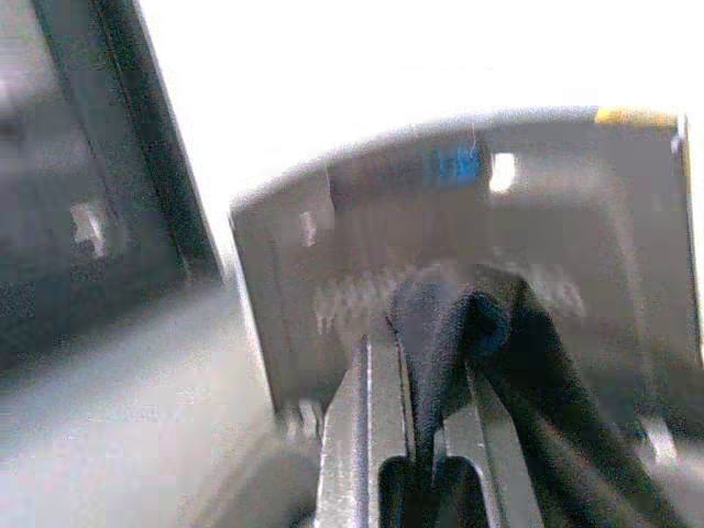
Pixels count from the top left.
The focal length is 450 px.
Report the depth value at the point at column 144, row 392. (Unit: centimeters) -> 54.7 centimeters.
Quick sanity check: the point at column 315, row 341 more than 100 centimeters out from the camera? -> No.
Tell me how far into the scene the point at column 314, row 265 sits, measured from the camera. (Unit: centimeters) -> 47.7 centimeters.
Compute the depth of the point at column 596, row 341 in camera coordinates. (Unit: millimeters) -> 370 millimeters.
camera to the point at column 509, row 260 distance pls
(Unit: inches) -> 15.1 inches.
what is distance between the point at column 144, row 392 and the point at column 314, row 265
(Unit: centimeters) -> 27.8 centimeters.
